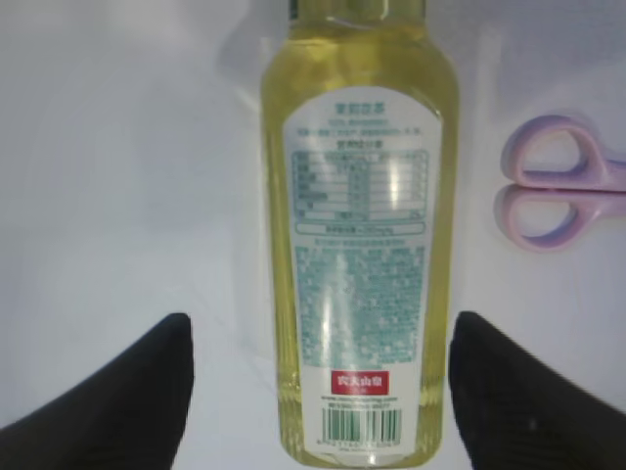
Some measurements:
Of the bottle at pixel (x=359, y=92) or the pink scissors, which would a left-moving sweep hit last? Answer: The bottle.
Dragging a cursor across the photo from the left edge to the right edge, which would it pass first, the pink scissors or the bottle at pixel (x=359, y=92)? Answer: The bottle.
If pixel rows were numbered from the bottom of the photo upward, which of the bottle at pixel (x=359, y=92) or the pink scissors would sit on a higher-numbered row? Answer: The bottle.
